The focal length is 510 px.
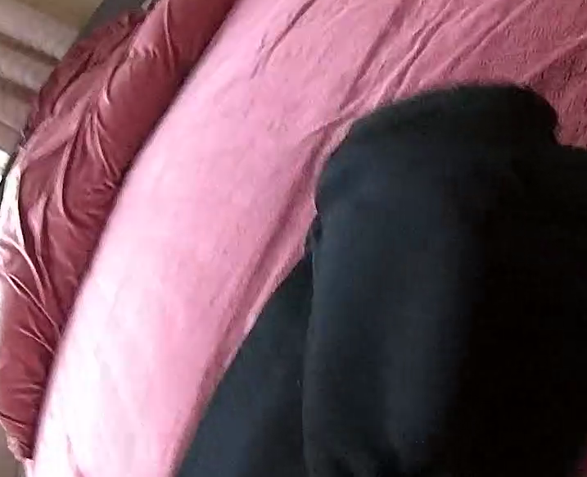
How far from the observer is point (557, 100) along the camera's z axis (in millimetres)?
159

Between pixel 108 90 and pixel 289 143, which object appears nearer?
pixel 289 143

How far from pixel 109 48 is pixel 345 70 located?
1.608 metres

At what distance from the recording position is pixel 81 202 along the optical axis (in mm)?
1090

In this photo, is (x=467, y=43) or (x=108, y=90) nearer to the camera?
(x=467, y=43)

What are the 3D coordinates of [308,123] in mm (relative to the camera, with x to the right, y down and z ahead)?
(7, -75, 326)

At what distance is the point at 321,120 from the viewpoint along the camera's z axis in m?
0.311

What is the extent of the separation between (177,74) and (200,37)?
104 mm

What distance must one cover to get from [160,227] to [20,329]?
2.459 ft

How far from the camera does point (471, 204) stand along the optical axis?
0.338ft

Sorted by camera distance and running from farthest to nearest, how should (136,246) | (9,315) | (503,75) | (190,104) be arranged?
1. (9,315)
2. (190,104)
3. (136,246)
4. (503,75)

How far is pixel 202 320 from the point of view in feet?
1.046

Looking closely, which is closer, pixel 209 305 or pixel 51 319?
pixel 209 305

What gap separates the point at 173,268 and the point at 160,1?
101.9cm

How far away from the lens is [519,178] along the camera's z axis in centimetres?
10.6

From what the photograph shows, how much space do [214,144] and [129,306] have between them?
0.617ft

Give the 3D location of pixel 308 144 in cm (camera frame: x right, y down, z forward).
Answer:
(0.7, -5.8, 30.9)

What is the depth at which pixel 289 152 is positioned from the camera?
32.4 cm

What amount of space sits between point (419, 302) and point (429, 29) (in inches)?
8.35

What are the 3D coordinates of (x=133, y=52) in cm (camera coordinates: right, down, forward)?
(-40.7, -46.1, 113.4)

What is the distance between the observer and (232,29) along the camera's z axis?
2.888 ft

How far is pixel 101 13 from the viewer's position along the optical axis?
5.760ft

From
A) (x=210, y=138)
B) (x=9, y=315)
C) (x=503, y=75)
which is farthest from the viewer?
(x=9, y=315)
